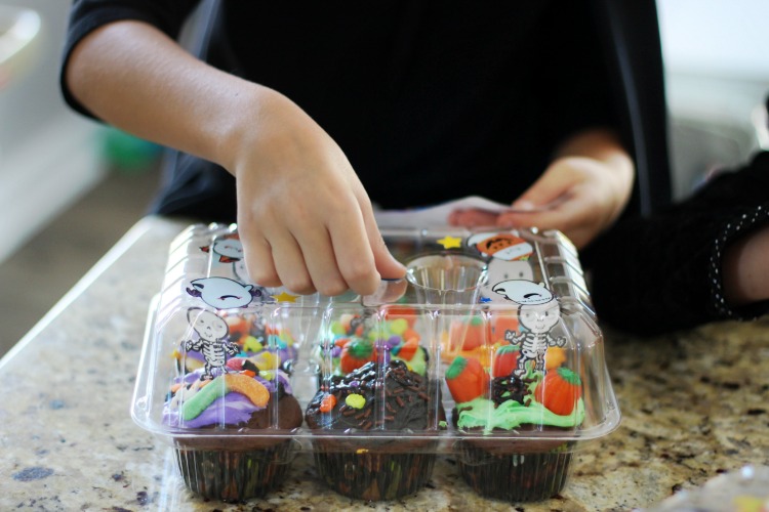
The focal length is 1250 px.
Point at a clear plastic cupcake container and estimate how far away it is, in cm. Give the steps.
Pixel: (378, 368)
Opposite edges: (140, 376), (604, 364)
Size in pixels = √((604 - 140)² + (376 - 364)²) = 464 px
Actual size ≈ 21.8 cm
Distance = focal length · actual size / size in pixels = 1250 · 21.8 / 464 = 58.7 cm
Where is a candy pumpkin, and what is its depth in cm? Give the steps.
Pixel: (559, 390)
Opposite edges: (547, 407), (573, 372)
Size in pixels = √((573 - 547)² + (407 - 372)²) = 44 px
Actual size ≈ 2.0 cm
Distance = focal length · actual size / size in pixels = 1250 · 2.0 / 44 = 56.8 cm
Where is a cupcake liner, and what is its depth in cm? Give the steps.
Pixel: (373, 473)
Opposite edges: (318, 470), (431, 475)
Size in pixels = √((431 - 318)² + (475 - 470)²) = 113 px
Actual size ≈ 5.3 cm
Distance = focal length · actual size / size in pixels = 1250 · 5.3 / 113 = 58.6 cm
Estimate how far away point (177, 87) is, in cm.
65.3
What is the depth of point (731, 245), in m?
0.660
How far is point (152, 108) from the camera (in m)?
0.663
